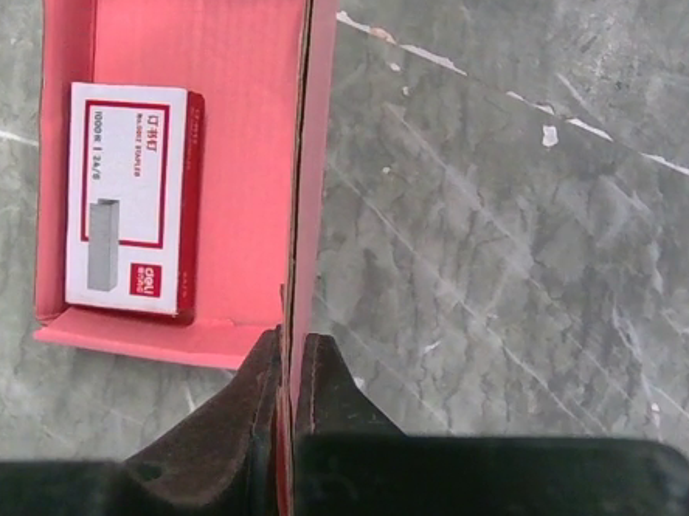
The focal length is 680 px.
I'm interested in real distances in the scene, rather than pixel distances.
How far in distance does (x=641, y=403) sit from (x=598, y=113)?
10.6cm

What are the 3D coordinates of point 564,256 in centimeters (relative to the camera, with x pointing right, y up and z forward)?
(7.9, 0.0, 24.3)

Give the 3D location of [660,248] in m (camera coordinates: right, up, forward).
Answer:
(0.115, 0.003, 0.247)

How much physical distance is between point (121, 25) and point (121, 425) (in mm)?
133

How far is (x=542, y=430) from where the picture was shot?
0.241 m

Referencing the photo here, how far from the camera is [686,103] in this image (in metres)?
0.249

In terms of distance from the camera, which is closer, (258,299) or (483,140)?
(258,299)

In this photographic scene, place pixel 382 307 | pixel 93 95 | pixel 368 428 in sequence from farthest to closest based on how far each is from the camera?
1. pixel 382 307
2. pixel 93 95
3. pixel 368 428

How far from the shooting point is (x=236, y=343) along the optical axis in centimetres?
21.2

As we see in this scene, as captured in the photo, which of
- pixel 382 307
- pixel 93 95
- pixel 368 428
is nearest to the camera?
pixel 368 428

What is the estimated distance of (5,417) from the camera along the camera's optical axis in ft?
0.730

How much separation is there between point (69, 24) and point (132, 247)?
0.072m

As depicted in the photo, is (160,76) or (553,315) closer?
(160,76)

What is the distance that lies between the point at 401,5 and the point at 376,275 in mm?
96

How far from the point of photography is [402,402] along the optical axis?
236 millimetres

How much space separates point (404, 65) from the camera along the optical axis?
0.239 metres

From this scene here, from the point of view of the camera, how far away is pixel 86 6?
0.210m

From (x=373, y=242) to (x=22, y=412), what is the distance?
13.3 cm

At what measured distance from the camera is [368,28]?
0.238 metres

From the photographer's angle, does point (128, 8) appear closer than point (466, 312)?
Yes

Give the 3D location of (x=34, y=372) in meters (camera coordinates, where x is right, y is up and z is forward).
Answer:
(-0.105, -0.039, 0.224)

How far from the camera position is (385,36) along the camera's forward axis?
0.782 feet

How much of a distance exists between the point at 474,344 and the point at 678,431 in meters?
0.083
